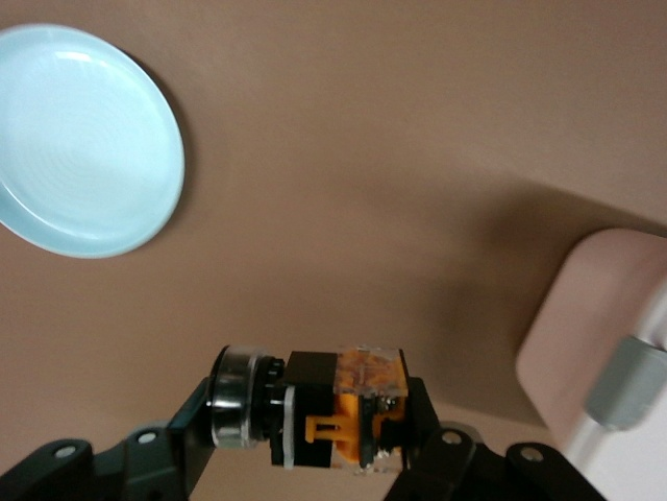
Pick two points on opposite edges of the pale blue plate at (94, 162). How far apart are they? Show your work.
Actual size: about 18.3 cm
Edge pixels: (92, 36), (92, 257)
Size in pixels = 257 - 36 = 221 px
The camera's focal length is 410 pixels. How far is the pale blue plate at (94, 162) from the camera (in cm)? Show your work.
Distance from the camera = focal length * actual size / size in pixels = 410 * 18.3 / 221 = 34.0 cm
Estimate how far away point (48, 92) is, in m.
0.331
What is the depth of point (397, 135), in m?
0.361
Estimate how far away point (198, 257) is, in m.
0.386
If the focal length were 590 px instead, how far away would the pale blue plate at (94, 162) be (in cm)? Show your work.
Distance from the camera = focal length * actual size / size in pixels = 590 * 18.3 / 221 = 48.9 cm
